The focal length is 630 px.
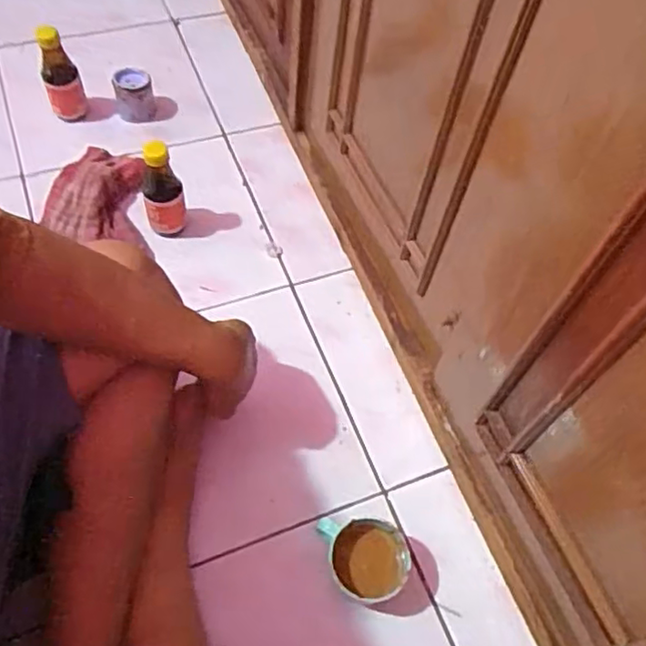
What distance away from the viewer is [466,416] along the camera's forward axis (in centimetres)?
75.9

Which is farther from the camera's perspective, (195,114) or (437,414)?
(195,114)

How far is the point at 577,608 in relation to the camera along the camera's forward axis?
583mm

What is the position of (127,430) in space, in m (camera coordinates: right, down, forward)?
(-0.183, 0.101, 0.594)

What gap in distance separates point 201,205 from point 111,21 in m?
0.58

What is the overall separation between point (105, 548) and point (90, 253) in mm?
260

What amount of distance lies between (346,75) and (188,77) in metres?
0.51

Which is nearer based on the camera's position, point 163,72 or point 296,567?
point 296,567

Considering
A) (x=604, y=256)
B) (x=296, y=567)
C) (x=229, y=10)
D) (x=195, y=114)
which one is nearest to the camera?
(x=604, y=256)

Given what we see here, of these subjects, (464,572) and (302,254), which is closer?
(464,572)

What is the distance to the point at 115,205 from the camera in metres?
0.92

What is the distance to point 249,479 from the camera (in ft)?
2.41

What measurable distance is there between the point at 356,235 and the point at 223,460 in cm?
36.7

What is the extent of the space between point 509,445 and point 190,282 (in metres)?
0.48

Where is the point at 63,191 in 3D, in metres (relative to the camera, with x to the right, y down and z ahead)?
(-0.382, -0.193, 0.929)

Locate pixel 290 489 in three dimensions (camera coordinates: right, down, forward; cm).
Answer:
(-3.7, 19.0, 72.4)

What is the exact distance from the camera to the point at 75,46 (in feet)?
3.95

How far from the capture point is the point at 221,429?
2.549 feet

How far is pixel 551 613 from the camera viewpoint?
635 mm

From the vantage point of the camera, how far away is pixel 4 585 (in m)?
0.53

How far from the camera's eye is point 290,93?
1154 mm

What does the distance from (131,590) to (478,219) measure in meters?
0.78

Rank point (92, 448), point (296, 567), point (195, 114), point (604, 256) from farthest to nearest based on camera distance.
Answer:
point (195, 114) > point (296, 567) > point (92, 448) > point (604, 256)
